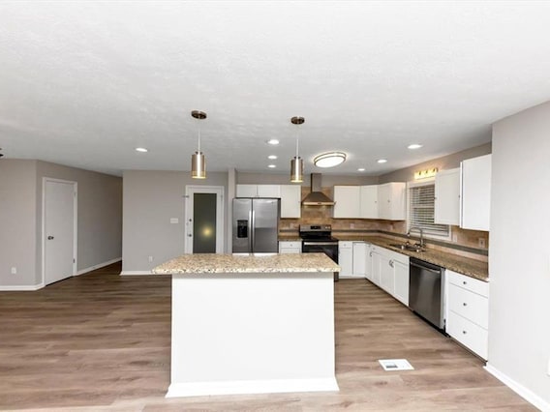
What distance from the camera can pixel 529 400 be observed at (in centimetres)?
199

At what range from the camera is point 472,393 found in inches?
82.5

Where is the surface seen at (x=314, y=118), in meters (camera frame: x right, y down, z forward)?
(0.38, -0.84, 2.46)

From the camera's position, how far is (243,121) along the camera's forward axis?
2.59m

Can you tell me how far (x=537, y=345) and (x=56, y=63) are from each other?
3953 mm

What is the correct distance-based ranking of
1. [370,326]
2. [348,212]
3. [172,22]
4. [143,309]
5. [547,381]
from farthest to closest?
[348,212]
[143,309]
[370,326]
[547,381]
[172,22]

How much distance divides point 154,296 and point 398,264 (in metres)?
4.14

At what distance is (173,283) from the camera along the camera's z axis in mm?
2242

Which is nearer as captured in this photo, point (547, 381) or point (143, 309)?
point (547, 381)

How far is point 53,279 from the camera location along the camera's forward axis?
5.30 meters

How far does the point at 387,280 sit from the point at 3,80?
5.16 m

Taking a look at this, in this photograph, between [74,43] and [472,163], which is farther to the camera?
[472,163]

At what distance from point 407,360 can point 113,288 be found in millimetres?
4952

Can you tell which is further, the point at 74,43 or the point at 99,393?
the point at 99,393

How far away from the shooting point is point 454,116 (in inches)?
91.2

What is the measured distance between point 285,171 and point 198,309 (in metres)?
4.03

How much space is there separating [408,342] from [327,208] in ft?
11.9

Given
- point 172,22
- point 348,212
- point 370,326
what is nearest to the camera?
point 172,22

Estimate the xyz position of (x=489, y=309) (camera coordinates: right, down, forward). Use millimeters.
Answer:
(2078, 997, 2414)

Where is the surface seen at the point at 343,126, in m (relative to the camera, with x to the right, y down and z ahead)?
(0.72, -0.83, 2.67)

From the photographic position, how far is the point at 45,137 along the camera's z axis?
3.35 meters

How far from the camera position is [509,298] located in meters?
2.21

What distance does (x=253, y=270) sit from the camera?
2.11 m
